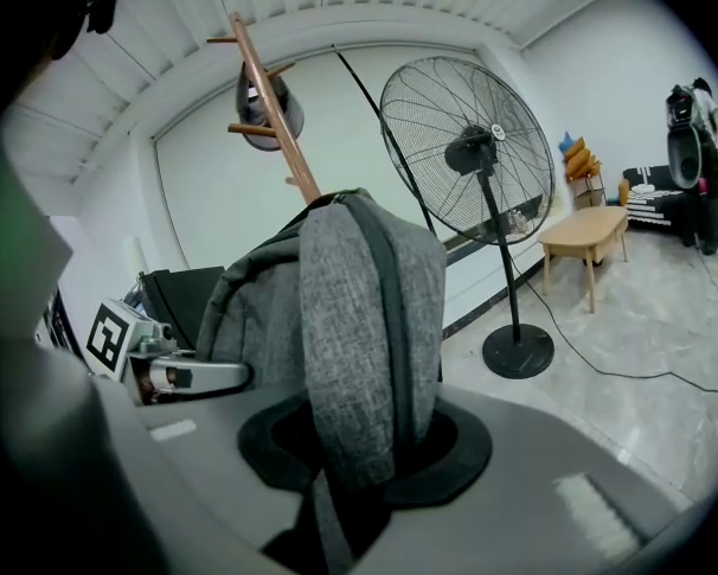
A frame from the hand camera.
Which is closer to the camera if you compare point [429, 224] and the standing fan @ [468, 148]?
The standing fan @ [468, 148] is nearer.
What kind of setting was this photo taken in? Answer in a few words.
An indoor room
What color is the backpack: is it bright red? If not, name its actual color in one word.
Gray
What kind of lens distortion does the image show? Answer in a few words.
Wide-angle fisheye distortion
